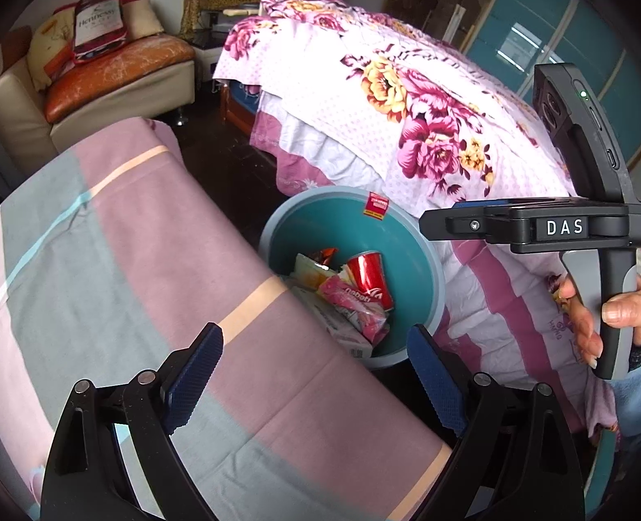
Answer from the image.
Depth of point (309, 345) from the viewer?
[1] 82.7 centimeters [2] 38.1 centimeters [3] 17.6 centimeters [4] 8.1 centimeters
3
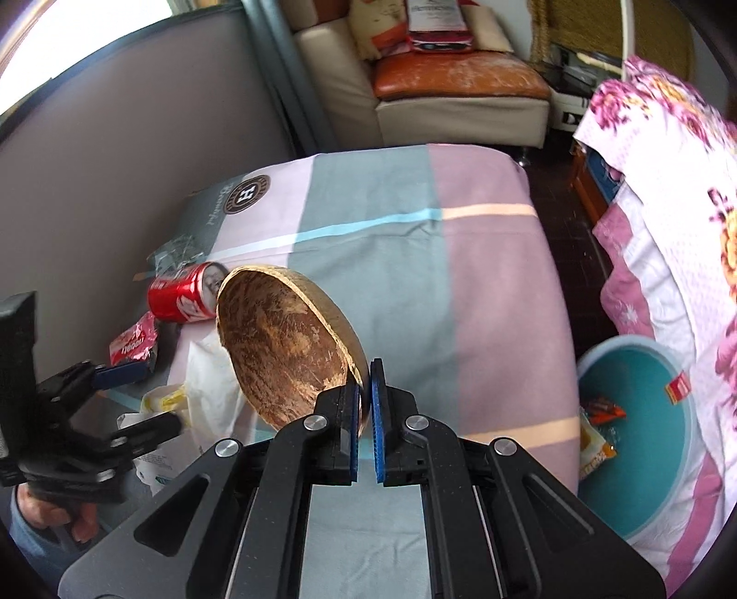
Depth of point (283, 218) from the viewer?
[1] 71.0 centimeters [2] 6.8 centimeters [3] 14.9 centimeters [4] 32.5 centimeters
4
